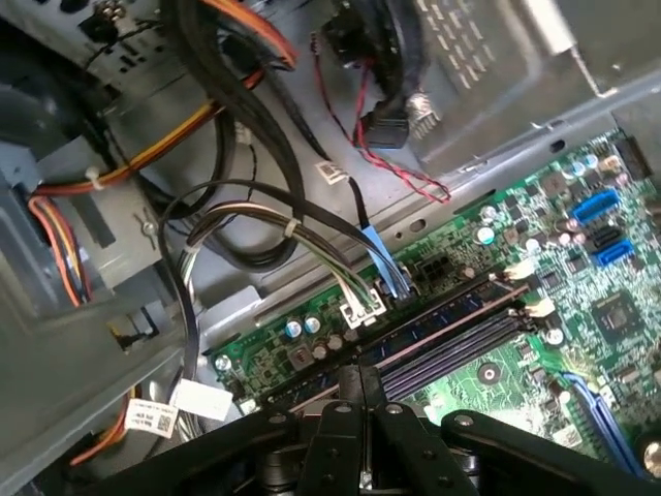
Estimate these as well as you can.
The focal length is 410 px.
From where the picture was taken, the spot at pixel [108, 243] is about 167 millimeters away.
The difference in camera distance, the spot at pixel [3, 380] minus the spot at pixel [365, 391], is -30 millimeters.
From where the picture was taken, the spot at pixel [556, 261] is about 207 millimeters away.
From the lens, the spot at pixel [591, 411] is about 204 millimeters away.
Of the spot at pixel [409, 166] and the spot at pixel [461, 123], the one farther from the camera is the spot at pixel [409, 166].
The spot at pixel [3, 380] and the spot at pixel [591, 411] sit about 243 millimeters from each other.
